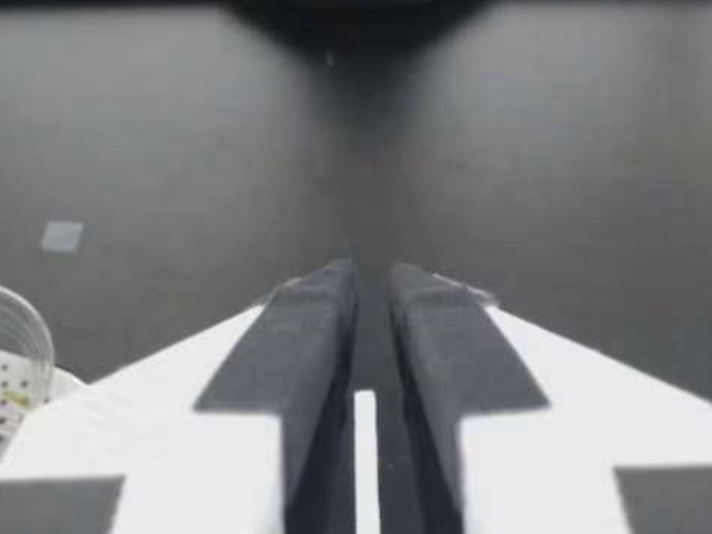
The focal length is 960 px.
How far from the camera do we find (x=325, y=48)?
2.032 feet

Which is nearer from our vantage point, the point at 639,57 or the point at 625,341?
the point at 625,341

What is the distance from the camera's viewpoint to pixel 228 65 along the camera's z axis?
2.000 feet

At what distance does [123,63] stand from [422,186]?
0.217 m

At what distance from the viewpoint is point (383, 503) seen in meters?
0.416

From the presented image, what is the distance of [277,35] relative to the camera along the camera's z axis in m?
0.630

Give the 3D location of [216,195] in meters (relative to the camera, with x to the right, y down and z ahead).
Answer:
(-0.078, -0.040, 0.536)

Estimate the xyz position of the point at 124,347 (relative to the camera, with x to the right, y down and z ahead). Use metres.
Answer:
(-0.113, 0.039, 0.471)

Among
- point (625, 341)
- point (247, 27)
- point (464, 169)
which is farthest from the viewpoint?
point (247, 27)

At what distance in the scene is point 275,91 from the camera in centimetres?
59.2

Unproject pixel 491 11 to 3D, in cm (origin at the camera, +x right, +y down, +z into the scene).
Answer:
(9.2, -17.5, 64.5)

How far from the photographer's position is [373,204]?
530 millimetres

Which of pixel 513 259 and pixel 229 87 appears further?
pixel 229 87

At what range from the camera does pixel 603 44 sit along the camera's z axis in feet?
2.040

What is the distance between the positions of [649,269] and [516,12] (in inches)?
9.15

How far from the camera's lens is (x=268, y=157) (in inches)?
21.86

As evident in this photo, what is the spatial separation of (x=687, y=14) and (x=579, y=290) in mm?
265

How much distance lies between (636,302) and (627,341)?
0.026 metres

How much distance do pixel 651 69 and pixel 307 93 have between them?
22.1 cm

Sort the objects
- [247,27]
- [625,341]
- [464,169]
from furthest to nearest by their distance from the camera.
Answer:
[247,27]
[464,169]
[625,341]

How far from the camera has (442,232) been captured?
0.517m

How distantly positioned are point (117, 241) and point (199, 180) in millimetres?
60

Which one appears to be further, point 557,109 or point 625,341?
point 557,109
